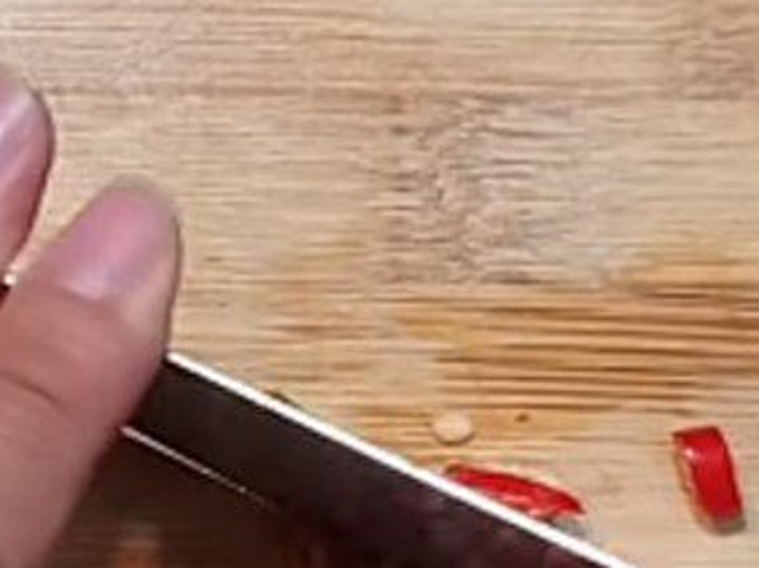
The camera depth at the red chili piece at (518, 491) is 59 centimeters.
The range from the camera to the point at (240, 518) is 59 centimeters.
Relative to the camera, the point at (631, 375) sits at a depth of 59 centimeters.
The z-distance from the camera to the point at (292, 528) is 59 centimeters.
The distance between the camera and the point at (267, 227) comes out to 60 centimeters.
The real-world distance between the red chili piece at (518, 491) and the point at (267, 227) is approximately 5 centimeters.
